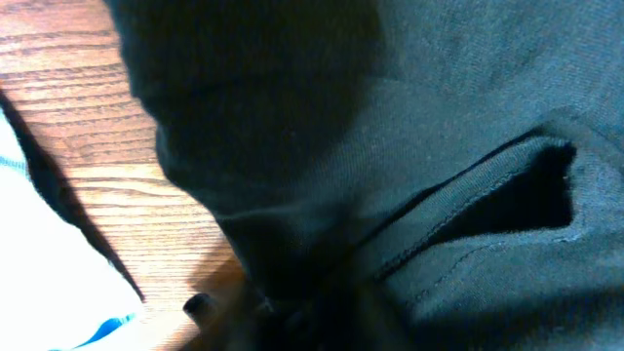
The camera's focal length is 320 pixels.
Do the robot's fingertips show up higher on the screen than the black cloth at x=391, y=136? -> no
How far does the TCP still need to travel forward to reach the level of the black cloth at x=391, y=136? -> 1.2 cm
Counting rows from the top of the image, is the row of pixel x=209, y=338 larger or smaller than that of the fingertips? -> larger
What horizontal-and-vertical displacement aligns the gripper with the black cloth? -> right 2.2 cm; up 4.4 cm
